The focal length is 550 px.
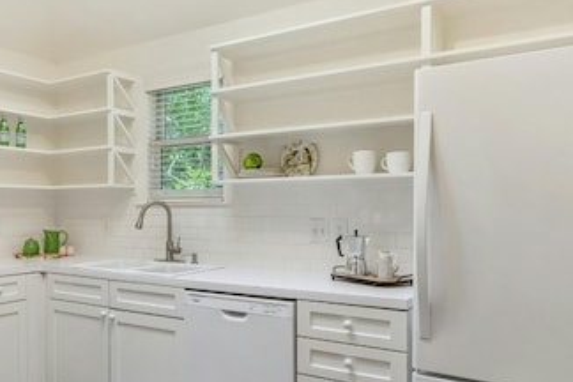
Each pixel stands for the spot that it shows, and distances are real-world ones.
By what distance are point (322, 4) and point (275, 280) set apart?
162cm

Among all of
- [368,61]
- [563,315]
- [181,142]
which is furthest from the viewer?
[181,142]

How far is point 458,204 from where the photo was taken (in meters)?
2.01

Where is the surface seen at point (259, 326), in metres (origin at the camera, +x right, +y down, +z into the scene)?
(-0.14, 0.64, 2.57)

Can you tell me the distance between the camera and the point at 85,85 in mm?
4096

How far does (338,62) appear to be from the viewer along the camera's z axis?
3.24 metres

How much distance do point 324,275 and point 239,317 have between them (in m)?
0.62

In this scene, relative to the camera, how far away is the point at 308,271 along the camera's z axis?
320cm

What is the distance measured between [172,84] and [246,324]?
1.92m

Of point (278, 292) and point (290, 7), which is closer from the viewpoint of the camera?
point (278, 292)

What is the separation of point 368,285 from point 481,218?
82 centimetres

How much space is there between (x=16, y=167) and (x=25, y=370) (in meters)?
1.59

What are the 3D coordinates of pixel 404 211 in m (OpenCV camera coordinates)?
(0.58, 0.11, 3.00)

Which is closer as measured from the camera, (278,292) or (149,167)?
(278,292)

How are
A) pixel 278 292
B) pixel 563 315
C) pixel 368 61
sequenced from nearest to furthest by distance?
1. pixel 563 315
2. pixel 278 292
3. pixel 368 61

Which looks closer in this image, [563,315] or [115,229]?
[563,315]

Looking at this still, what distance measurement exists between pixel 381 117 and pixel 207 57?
1283 millimetres

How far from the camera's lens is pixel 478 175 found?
6.55ft

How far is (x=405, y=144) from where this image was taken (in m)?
3.04

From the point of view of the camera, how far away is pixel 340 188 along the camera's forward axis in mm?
3170

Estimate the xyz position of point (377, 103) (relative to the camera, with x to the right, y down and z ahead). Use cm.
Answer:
(46, -46, 312)

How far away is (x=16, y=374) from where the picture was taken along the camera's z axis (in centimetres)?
312

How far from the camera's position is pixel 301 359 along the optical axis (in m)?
2.47
